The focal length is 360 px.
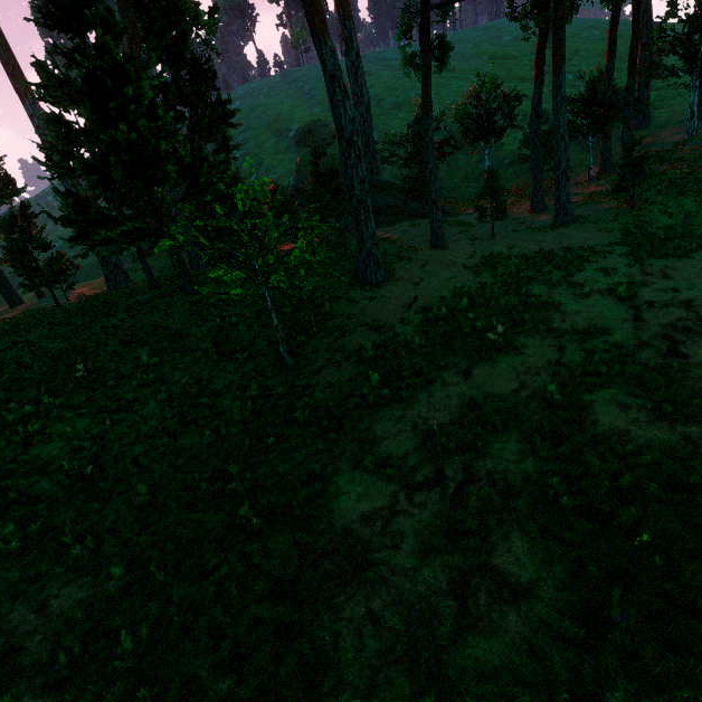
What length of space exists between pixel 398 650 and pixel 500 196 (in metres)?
20.3

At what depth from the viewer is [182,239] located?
31.3ft

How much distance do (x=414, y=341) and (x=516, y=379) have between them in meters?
3.42

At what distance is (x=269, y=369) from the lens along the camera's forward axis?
11.0m

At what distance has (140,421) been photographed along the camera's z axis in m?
10.0

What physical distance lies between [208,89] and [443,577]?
36.5 metres

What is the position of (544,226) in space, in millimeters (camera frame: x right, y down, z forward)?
(11527, -7404, 21201)

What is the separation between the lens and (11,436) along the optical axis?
9900 millimetres

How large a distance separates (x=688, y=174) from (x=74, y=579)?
33532mm

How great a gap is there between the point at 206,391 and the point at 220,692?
304 inches

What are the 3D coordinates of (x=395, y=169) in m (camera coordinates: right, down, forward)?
(5.27, -21.63, 42.46)

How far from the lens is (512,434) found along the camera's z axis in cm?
665

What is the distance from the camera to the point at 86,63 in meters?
10.5

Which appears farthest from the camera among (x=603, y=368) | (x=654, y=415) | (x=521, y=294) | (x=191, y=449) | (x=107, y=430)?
(x=521, y=294)

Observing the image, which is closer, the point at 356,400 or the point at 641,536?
the point at 641,536

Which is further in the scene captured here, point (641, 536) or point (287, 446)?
point (287, 446)

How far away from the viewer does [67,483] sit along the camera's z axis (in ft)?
27.8

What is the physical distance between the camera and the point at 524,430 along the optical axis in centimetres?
654

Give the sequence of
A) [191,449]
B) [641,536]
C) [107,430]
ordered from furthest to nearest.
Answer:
[107,430] → [191,449] → [641,536]

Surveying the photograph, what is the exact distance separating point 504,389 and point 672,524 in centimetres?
393

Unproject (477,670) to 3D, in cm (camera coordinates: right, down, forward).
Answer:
(130, 326, 367)

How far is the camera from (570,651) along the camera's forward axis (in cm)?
361
